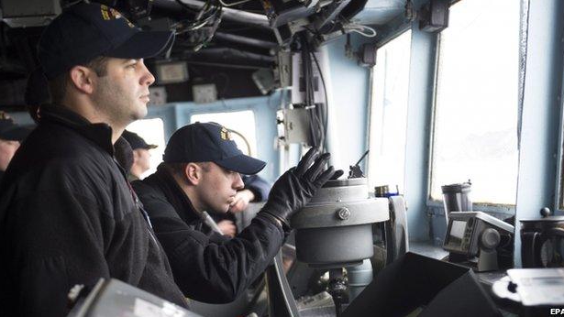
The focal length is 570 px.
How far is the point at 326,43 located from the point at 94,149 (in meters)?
2.84

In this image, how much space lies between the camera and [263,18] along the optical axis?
4.21 meters

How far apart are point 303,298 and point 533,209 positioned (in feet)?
4.24

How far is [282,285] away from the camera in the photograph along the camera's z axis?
90.6 inches

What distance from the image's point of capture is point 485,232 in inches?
77.2

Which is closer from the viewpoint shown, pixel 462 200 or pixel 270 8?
pixel 462 200

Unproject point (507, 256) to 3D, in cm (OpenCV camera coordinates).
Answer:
(78, 34, 196)

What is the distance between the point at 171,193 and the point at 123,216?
859 millimetres

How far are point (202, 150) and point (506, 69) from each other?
150 centimetres

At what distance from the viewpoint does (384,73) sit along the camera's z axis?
171 inches

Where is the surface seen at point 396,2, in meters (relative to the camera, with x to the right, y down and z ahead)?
(0.69, -0.94, 3.40)

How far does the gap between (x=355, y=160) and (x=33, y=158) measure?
361 cm

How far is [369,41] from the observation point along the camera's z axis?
14.2ft

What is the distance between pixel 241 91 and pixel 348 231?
4.97m

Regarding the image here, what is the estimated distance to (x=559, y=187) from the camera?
6.76 ft

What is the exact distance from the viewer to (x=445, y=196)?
2.43 meters

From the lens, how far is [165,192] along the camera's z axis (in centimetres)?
219

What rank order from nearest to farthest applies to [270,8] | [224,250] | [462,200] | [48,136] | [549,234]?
[48,136], [549,234], [224,250], [462,200], [270,8]

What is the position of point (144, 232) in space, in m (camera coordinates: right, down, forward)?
(-0.35, 0.19, 1.46)

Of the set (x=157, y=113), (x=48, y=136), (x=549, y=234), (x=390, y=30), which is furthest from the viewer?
(x=157, y=113)

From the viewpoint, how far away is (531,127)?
6.79 feet

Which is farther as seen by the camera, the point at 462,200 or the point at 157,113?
the point at 157,113

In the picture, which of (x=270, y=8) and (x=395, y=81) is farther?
(x=395, y=81)
